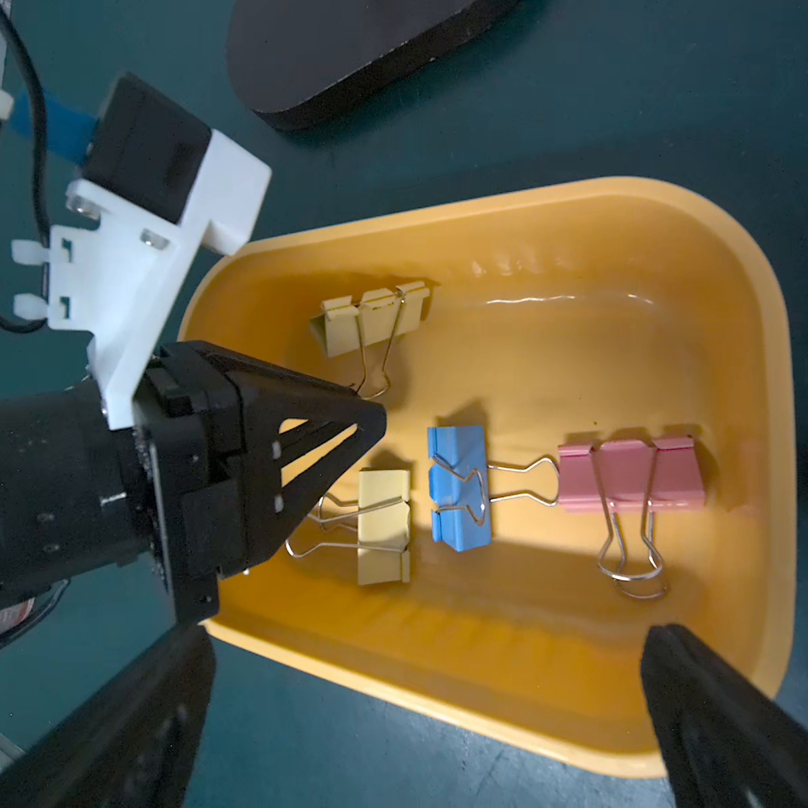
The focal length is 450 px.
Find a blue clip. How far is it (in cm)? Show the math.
Location: (456, 444)
Edge pixels: (429, 491), (488, 486)
Apparent size = sqrt((488 - 429)**2 + (491 - 486)**2) = 59 px
True size ~ 2.8 cm
Distance = focal length * true size / apparent size = 450 * 2.8 / 59 = 21.4 cm
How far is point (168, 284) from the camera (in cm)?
13.5
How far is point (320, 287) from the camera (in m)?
0.244
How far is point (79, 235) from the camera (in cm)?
13.3
